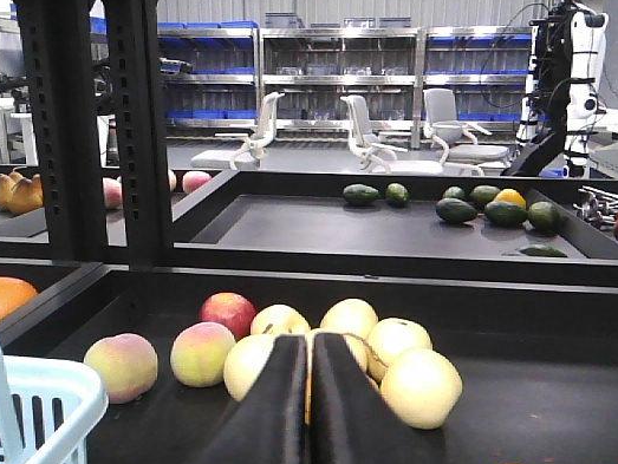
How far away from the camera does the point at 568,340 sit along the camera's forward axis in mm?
809

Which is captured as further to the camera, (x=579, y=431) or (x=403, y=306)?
(x=403, y=306)

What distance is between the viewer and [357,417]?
0.277 feet

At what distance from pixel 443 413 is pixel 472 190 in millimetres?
1054

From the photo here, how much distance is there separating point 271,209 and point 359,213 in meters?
0.225

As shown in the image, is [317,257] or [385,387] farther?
[317,257]

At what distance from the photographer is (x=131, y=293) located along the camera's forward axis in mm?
882

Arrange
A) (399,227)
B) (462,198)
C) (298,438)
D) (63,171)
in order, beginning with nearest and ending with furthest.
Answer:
1. (298,438)
2. (63,171)
3. (399,227)
4. (462,198)

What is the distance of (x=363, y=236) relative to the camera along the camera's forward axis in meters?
1.257

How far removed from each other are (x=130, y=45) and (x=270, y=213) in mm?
679

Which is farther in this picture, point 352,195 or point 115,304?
point 352,195

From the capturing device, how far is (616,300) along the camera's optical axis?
0.800 m

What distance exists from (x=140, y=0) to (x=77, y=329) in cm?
46.4

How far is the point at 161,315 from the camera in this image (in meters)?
0.879

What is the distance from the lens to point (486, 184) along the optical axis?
1.559 metres

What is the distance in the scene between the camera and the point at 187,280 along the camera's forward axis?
2.851 feet

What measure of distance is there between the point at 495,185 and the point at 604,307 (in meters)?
0.793

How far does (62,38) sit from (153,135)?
0.189 meters

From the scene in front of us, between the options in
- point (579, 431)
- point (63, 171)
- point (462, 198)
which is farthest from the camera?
point (462, 198)

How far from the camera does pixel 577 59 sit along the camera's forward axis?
2199mm

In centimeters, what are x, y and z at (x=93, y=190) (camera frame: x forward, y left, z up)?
(94.5, 34.7, 6.7)

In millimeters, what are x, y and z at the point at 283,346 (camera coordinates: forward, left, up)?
(111, 5, -22)

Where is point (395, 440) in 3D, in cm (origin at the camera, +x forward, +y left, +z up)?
(7.9, -1.2, -2.8)
